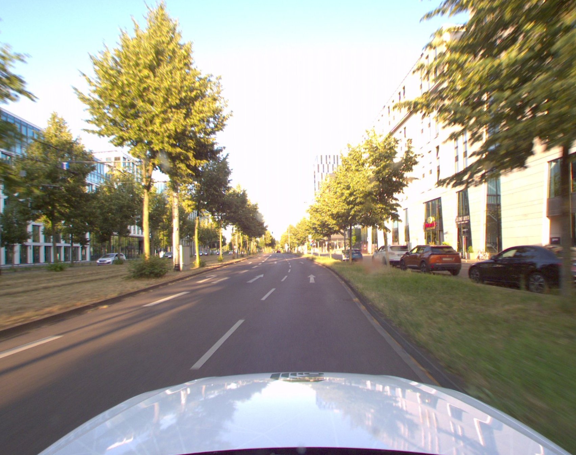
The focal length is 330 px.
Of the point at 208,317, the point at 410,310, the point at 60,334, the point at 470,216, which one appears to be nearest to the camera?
the point at 60,334

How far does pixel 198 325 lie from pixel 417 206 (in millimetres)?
42181

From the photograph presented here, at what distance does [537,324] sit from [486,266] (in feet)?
21.3

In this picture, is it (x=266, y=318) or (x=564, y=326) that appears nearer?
(x=564, y=326)

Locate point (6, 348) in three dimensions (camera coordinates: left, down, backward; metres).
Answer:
(4.46, 1.90, -5.17)

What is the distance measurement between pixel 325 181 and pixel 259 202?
2191cm

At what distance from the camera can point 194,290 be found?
12.2 metres

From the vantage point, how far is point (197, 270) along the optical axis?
826 inches

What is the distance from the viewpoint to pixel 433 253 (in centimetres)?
1565

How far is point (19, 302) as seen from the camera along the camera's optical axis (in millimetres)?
8677

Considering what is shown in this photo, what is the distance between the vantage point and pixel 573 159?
5.22m

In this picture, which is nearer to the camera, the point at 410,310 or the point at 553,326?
the point at 553,326

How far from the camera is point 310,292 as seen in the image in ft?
38.2

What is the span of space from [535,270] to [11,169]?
13376 millimetres

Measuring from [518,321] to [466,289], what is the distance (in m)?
3.73

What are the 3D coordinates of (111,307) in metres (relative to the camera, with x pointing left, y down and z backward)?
(4.78, 2.16, -8.87)

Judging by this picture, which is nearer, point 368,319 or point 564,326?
point 564,326

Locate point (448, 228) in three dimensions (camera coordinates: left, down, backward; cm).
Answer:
(-1766, 18, -3570)

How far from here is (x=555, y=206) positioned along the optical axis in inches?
867

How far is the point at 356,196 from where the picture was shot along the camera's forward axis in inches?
608

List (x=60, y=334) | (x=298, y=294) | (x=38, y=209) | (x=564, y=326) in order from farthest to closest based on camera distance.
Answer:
1. (x=38, y=209)
2. (x=298, y=294)
3. (x=60, y=334)
4. (x=564, y=326)

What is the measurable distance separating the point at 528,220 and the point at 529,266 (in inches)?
728

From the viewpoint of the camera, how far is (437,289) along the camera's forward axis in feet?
32.7
